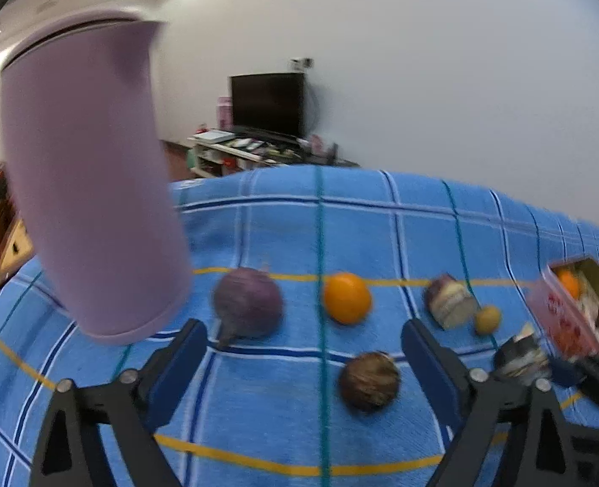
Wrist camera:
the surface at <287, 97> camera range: 148.5 cm
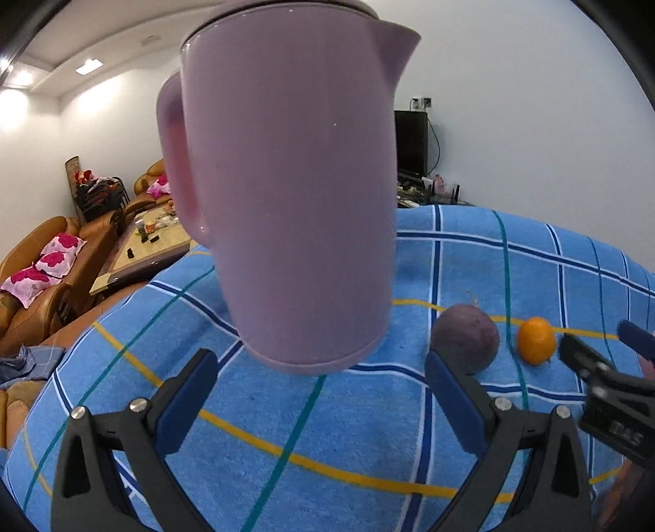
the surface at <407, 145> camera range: 142.1 cm
